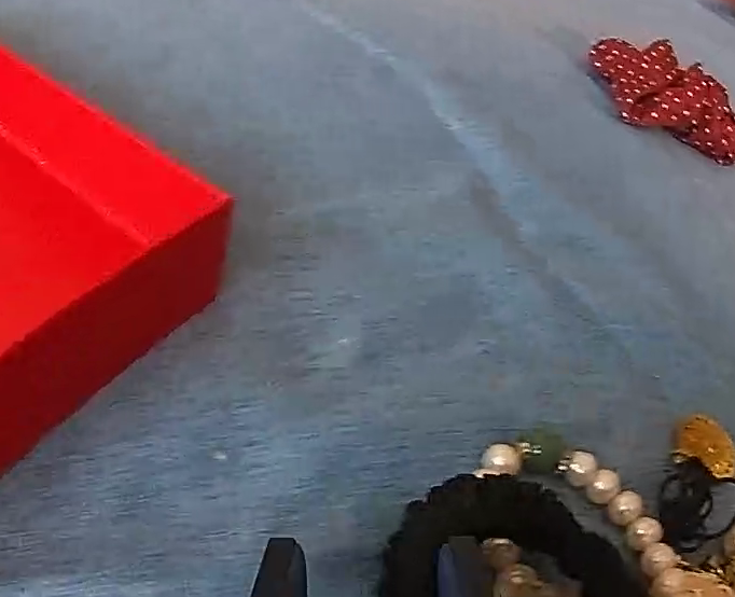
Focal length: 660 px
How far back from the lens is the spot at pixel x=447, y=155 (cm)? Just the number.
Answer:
25.7
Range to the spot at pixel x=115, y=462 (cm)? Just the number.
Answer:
13.9
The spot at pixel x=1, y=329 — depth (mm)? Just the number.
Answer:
153
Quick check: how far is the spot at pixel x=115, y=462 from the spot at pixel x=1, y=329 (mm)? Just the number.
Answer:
50
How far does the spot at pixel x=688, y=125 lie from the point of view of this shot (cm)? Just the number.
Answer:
31.7
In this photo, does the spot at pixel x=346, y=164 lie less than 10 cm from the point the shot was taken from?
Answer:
No.
